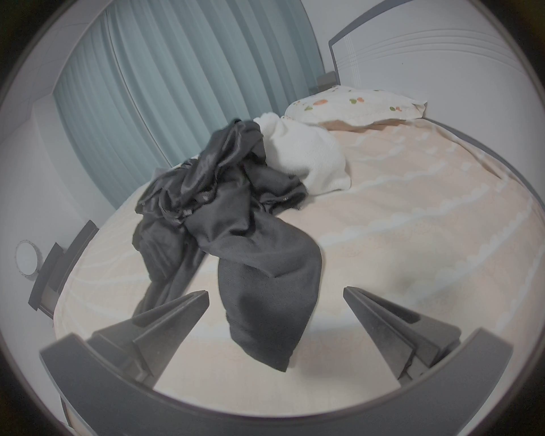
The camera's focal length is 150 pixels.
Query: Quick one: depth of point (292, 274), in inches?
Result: roughly 5.0 inches
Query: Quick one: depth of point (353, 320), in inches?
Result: roughly 3.5 inches
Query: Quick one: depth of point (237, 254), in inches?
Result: roughly 5.8 inches
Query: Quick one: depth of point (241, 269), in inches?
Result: roughly 5.6 inches
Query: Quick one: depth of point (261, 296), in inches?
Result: roughly 4.6 inches
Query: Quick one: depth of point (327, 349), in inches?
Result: roughly 3.2 inches
